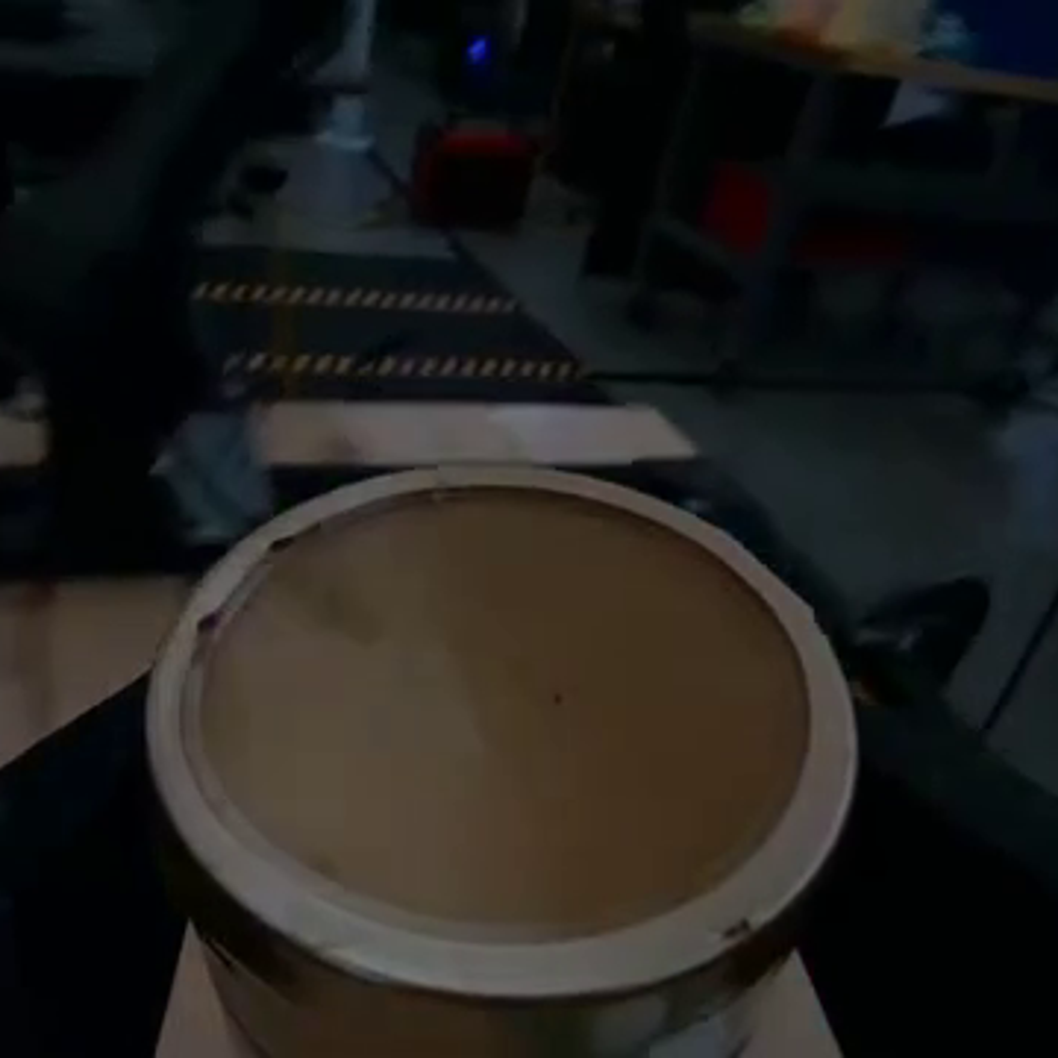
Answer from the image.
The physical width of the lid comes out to 5.8 centimetres.
